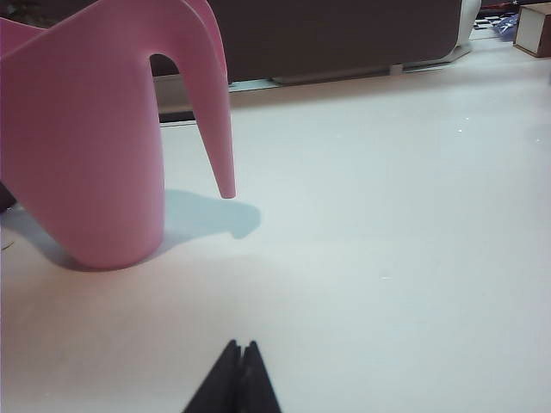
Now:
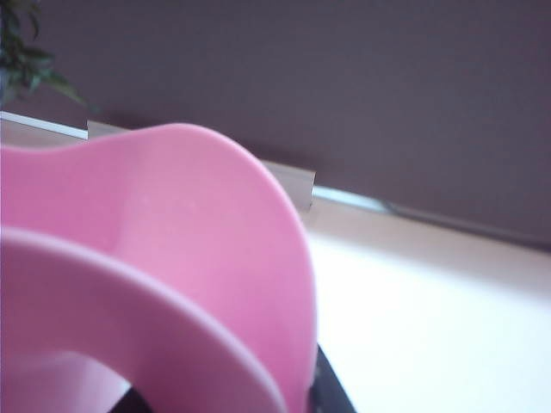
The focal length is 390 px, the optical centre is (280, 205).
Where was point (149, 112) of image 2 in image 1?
hidden
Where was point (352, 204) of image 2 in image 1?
[254, 86]
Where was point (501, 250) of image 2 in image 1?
[355, 81]
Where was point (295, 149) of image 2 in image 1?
hidden
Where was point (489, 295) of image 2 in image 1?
[348, 101]
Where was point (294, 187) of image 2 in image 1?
hidden
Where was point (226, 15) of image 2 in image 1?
out of view
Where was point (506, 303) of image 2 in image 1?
[359, 102]
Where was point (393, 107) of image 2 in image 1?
out of view
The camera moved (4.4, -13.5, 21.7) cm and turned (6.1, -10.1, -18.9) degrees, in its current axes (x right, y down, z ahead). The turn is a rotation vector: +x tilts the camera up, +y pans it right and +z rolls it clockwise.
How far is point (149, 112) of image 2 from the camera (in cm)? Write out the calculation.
Same point in image 1: hidden, so can't triangulate
Depth by eye ≈ 59.6 cm
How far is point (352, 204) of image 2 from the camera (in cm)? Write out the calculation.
Same point in image 1: (254, 86)
Lens distortion: small
Without the rotation = (254, 86) rotated by (-6.1, 10.1, 18.9) degrees = (354, 138)
Shift in y = 138 - 204 = -66 px
Pixels from centre = 138 - 205 = -67 px
Depth = (focal length × move down - pixels from centre × move ahead) / shift = (390 × (-13.5) - (-67) × 21.7) / (-66) = (-5265 - (-1453.9)) / (-66) = -3811.1 / (-66) = 57.7 cm
